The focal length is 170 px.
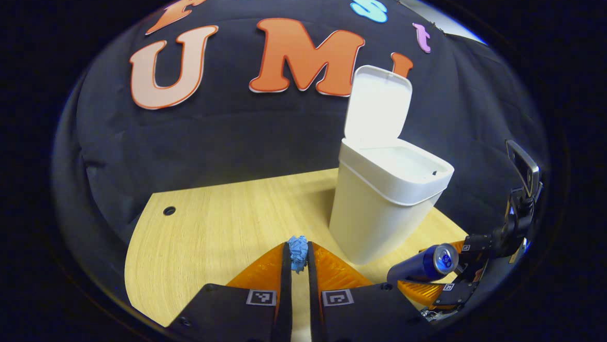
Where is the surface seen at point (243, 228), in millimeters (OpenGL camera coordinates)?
(-86, -93, -212)

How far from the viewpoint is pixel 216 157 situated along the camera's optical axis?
0.245 meters

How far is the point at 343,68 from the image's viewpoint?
0.218 meters

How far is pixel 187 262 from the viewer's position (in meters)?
0.141

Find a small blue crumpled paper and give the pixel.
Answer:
(298,252)

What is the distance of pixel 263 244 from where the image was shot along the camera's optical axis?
0.194 meters

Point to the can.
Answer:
(424, 263)

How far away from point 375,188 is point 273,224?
16.3 cm

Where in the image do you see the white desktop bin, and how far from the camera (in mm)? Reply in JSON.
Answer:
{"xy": [385, 202], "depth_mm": 121}

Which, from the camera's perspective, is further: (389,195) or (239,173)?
(239,173)

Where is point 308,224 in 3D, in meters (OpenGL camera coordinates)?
(0.008, -0.092, -0.239)

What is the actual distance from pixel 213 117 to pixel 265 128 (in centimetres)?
8.4

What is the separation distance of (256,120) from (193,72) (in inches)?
5.13

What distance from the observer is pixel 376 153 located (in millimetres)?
190

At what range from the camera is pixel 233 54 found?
0.498 feet

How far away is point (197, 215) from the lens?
21.5 cm

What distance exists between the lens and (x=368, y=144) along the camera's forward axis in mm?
179

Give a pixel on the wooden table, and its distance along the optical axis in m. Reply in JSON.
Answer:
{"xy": [214, 228], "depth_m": 0.202}

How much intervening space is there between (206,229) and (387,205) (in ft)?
0.761

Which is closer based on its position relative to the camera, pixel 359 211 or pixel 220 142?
pixel 359 211
